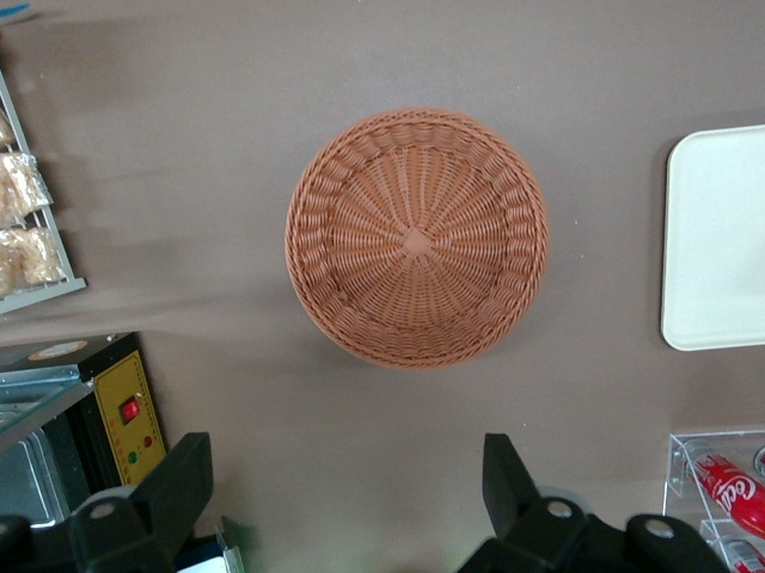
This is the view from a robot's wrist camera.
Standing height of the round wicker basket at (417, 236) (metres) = 0.056
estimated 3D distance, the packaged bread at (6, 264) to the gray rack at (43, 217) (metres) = 0.070
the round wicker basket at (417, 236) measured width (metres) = 0.288
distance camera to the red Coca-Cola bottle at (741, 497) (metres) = 0.522
